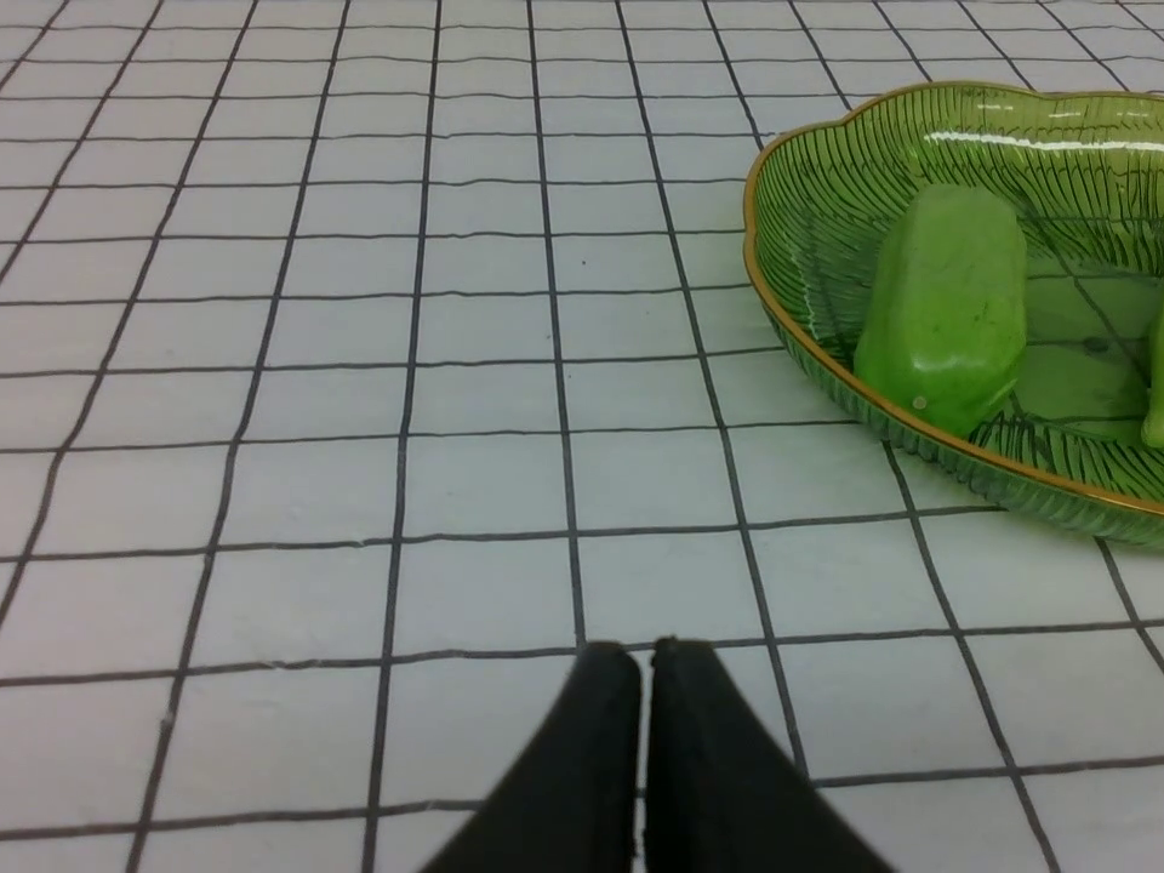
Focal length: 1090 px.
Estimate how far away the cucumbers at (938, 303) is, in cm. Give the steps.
Real size ≈ 4.7 cm
Opposite edges: (873, 287), (1026, 326)
Apparent size = √((1026 - 873)² + (326 - 287)²) = 158 px
Distance = focal length · real size / apparent size = 1090 · 4.7 / 158 = 32.4 cm
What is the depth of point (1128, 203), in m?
0.422
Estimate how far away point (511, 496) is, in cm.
31.5
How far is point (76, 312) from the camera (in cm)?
36.9
